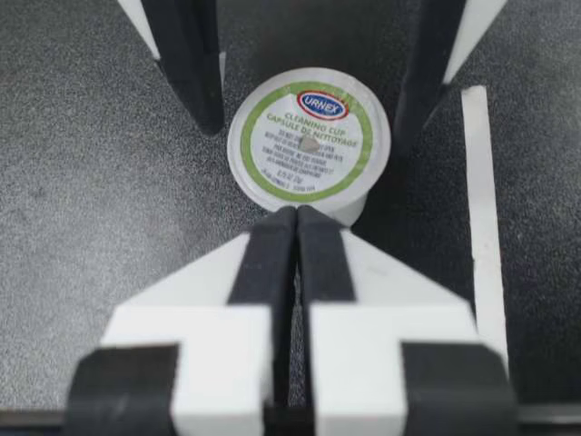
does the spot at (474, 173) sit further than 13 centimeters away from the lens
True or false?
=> True
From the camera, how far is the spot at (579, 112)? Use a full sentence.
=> Seen from the camera, the spot at (579, 112) lies at a depth of 20.8 centimeters.
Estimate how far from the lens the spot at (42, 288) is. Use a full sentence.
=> The depth at the spot at (42, 288) is 21.0 centimeters.
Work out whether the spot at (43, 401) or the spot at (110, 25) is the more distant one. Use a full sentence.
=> Of the spot at (43, 401) and the spot at (110, 25), the more remote from the camera is the spot at (110, 25).
